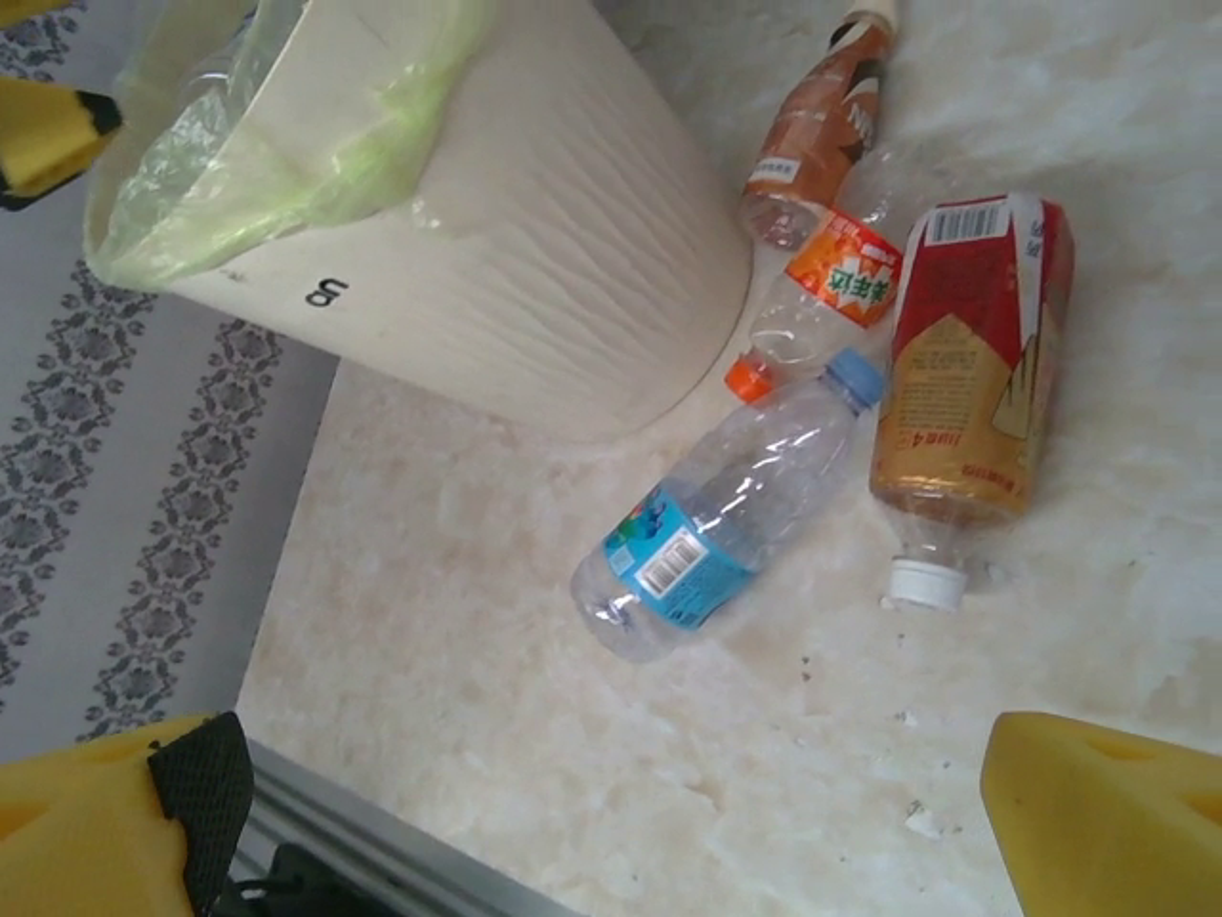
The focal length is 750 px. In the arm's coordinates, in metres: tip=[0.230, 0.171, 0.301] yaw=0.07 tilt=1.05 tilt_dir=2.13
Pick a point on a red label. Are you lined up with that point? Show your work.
Red label: pixel (965, 392)
Where the gripper would land if lowered vertically: (1069, 783)
Error right in the picture: about 0.006 m (measured in the arm's xy plane; from this camera angle, the point appears left of the landing spot)
Error up in the picture: about 0.148 m
Picture right, in the arm's axes = (cos(yaw), sin(yaw)) = (cos(0.07), sin(0.07)) = (0.998, 0.070)
Picture up, in the arm's axes = (-sin(yaw), cos(yaw)) = (-0.070, 0.998)
Move = error right * picture right + error up * picture up = 0.006 * (0.998, 0.070) + 0.148 * (-0.070, 0.998) = (-0.004, 0.148) m
Target = tip + move = (0.230, 0.171) + (-0.004, 0.148) = (0.226, 0.319) m
Distance to move = sqrt((-0.004)^2 + 0.148^2) = 0.148 m
Lined up (within 0.02 m)? 0.148 >= 0.02, so no
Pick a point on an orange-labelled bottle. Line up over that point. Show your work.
Orange-labelled bottle: pixel (835, 285)
Where the gripper would land if lowered vertically: (1069, 783)
Error right in the picture: about -0.044 m
Error up in the picture: about 0.235 m
Picture right, in the arm's axes = (cos(yaw), sin(yaw)) = (cos(0.07), sin(0.07)) = (0.998, 0.070)
Picture up, in the arm's axes = (-sin(yaw), cos(yaw)) = (-0.070, 0.998)
Move = error right * picture right + error up * picture up = -0.044 * (0.998, 0.070) + 0.235 * (-0.070, 0.998) = (-0.060, 0.231) m
Target = tip + move = (0.230, 0.171) + (-0.060, 0.231) = (0.170, 0.402) m
Distance to move = sqrt((-0.060)^2 + 0.231^2) = 0.239 m
Lined up before moving (within 0.02 m)? 0.239 >= 0.02, so no
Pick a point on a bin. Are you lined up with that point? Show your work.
Bin: pixel (526, 251)
Where the gripper would land if lowered vertically: (1069, 783)
Error right in the picture: about -0.144 m
Error up in the picture: about 0.231 m
Picture right, in the arm's axes = (cos(yaw), sin(yaw)) = (cos(0.07), sin(0.07)) = (0.998, 0.070)
Picture up, in the arm's axes = (-sin(yaw), cos(yaw)) = (-0.070, 0.998)
Move = error right * picture right + error up * picture up = -0.144 * (0.998, 0.070) + 0.231 * (-0.070, 0.998) = (-0.160, 0.220) m
Target = tip + move = (0.230, 0.171) + (-0.160, 0.220) = (0.070, 0.391) m
Distance to move = sqrt((-0.160)^2 + 0.220^2) = 0.272 m
Lined up (within 0.02 m)? 0.272 >= 0.02, so no
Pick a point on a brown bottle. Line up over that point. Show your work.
Brown bottle: pixel (820, 140)
Where the gripper would land if lowered vertically: (1069, 783)
Error right in the picture: about -0.038 m
Error up in the picture: about 0.328 m
Picture right, in the arm's axes = (cos(yaw), sin(yaw)) = (cos(0.07), sin(0.07)) = (0.998, 0.070)
Picture up, in the arm's axes = (-sin(yaw), cos(yaw)) = (-0.070, 0.998)
Move = error right * picture right + error up * picture up = -0.038 * (0.998, 0.070) + 0.328 * (-0.070, 0.998) = (-0.061, 0.325) m
Target = tip + move = (0.230, 0.171) + (-0.061, 0.325) = (0.169, 0.496) m
Distance to move = sqrt((-0.061)^2 + 0.325^2) = 0.331 m
Lined up before moving (within 0.02 m)? 0.331 >= 0.02, so no
